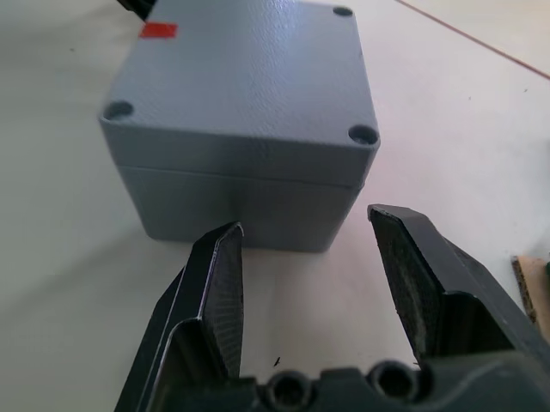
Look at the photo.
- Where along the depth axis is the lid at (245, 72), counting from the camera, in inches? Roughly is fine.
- Approximately 4 inches
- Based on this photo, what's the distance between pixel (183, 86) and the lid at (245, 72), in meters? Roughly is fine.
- Approximately 0.02 meters
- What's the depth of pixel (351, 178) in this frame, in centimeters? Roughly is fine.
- Approximately 8 centimeters
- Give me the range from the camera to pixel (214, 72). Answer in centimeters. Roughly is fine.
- Approximately 9 centimeters
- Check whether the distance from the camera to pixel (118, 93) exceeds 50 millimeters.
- Yes
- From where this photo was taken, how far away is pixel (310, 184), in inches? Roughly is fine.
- Approximately 3 inches
